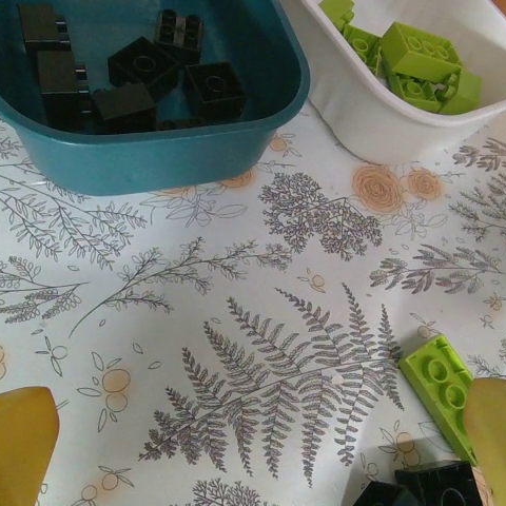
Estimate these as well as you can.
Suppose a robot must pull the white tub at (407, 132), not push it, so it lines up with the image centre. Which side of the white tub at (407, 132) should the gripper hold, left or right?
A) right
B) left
B) left

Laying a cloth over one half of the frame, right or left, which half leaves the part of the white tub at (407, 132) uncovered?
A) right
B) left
B) left

